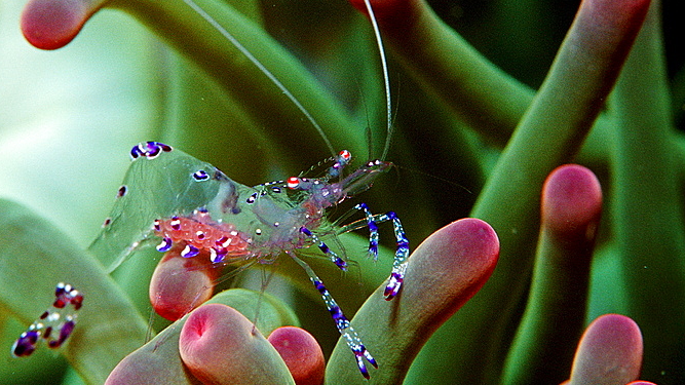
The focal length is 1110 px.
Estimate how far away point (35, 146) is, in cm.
7.4
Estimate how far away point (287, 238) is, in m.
0.057
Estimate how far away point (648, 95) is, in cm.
6.3
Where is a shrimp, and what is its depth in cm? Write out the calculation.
Position in the image: (235, 208)
Opposite edges: (13, 344), (387, 143)
Apparent size = √((387 - 13)² + (344 - 143)²) = 425 px
True size ≈ 2.2 cm
Depth = focal length × true size / apparent size = 1110 × 2.2 / 425 = 5.7 cm
